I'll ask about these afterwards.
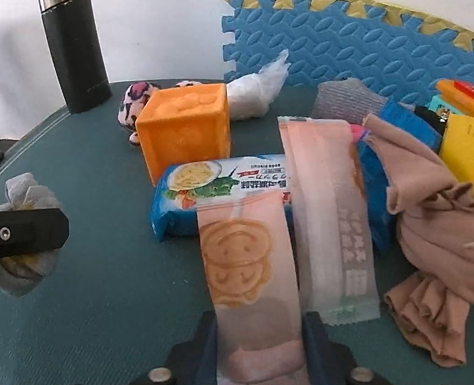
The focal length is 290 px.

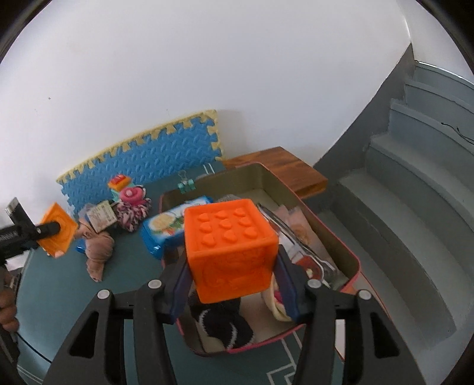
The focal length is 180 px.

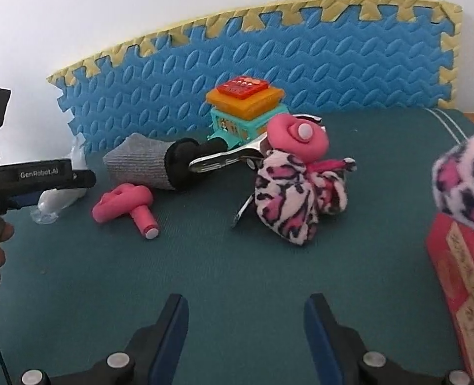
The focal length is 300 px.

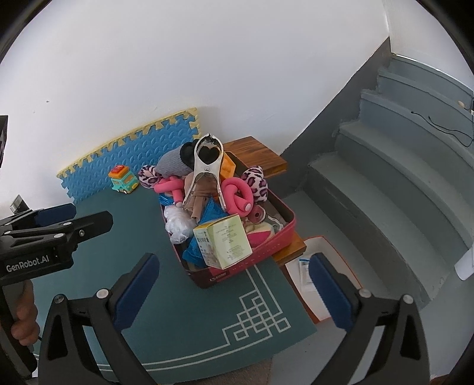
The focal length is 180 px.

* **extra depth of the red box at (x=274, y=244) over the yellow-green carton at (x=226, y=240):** 2.3 inches
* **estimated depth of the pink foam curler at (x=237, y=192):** 10.4 inches
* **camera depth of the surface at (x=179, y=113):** 20.0 inches
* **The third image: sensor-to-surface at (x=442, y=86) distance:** 12.5 inches
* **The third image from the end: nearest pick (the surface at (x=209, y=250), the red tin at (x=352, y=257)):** the surface at (x=209, y=250)
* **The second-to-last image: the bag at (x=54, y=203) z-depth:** 11.2 inches
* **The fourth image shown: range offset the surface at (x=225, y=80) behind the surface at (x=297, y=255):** 8.8 inches
